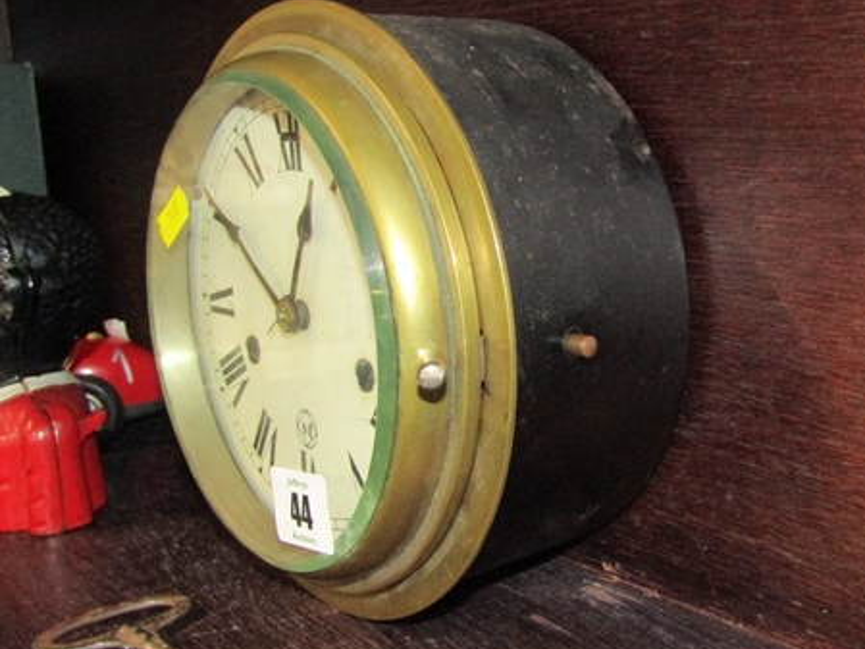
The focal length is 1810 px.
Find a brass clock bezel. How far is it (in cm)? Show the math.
Location: (419, 278)
Edge pixels: (320, 0), (413, 613)
Span in pixels = √((413 − 320)² + (613 − 0)²) = 620 px
Real span ≈ 18.9 cm
Distance = focal length × real span ÷ span in pixels = 1810 × 18.9 ÷ 620 = 55.2 cm
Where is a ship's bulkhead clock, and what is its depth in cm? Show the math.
Location: (415, 301)
Edge pixels: (357, 12), (455, 578)
Span in pixels = √((455 − 357)² + (578 − 12)²) = 574 px
Real span ≈ 18.2 cm
Distance = focal length × real span ÷ span in pixels = 1810 × 18.2 ÷ 574 = 57.4 cm
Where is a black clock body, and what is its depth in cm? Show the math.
Location: (569, 272)
Edge pixels: (526, 29), (607, 519)
Span in pixels = √((607 − 526)² + (519 − 29)²) = 497 px
Real span ≈ 15.7 cm
Distance = focal length × real span ÷ span in pixels = 1810 × 15.7 ÷ 497 = 57.2 cm
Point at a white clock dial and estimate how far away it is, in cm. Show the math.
Location: (284, 307)
Edge pixels: (249, 95), (334, 530)
Span in pixels = √((334 − 249)² + (530 − 95)²) = 443 px
Real span ≈ 14.8 cm
Distance = focal length × real span ÷ span in pixels = 1810 × 14.8 ÷ 443 = 60.5 cm
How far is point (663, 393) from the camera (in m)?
0.59
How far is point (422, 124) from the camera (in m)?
0.55
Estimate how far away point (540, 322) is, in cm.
54.6
